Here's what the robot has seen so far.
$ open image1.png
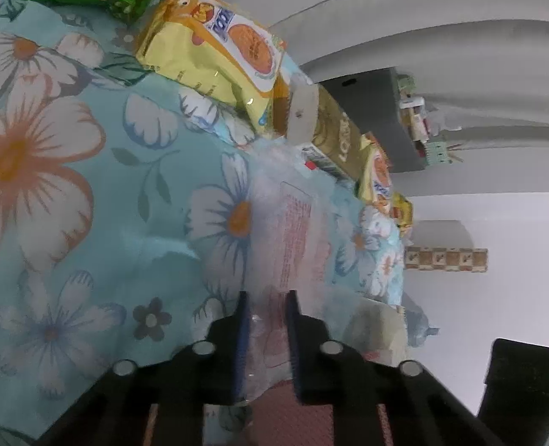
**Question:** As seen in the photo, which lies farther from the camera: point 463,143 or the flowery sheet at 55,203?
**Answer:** point 463,143

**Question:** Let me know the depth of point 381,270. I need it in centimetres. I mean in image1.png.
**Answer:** 22.4

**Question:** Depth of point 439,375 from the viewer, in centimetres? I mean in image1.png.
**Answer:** 142.0

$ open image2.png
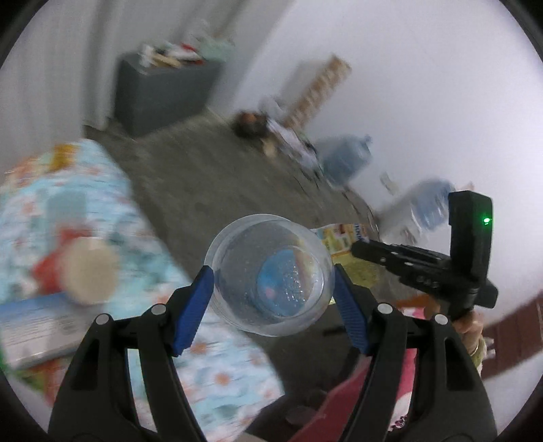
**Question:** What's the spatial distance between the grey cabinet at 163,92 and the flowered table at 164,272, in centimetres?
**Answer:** 96.5

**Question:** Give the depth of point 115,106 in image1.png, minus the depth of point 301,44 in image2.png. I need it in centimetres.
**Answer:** -106.0

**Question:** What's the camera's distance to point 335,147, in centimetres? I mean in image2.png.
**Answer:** 157.6

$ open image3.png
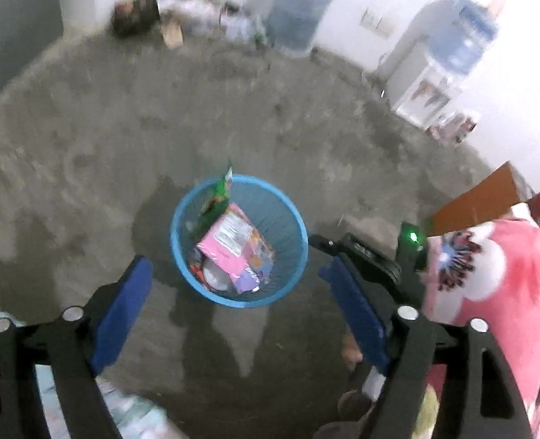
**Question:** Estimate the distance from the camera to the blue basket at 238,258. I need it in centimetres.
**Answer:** 44.6

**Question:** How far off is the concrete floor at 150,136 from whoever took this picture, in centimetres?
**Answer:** 74.2

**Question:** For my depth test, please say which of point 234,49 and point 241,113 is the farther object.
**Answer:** point 234,49

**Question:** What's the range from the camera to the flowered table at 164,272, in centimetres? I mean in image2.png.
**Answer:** 27.0

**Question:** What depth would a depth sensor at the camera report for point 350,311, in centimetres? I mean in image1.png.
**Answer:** 18.3

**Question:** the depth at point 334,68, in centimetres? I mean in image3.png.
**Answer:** 123.6

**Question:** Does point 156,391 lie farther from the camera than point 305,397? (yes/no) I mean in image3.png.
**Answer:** No.

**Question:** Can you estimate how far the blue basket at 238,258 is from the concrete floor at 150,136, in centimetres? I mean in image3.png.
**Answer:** 52.7

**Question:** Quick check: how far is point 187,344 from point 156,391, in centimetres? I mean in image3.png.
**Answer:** 14.2

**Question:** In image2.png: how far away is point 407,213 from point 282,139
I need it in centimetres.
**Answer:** 112.2

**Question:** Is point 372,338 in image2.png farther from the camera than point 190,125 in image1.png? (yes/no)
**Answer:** No.

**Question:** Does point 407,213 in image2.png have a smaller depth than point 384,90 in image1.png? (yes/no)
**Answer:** No.

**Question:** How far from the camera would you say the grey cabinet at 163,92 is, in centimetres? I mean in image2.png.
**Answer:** 80.6

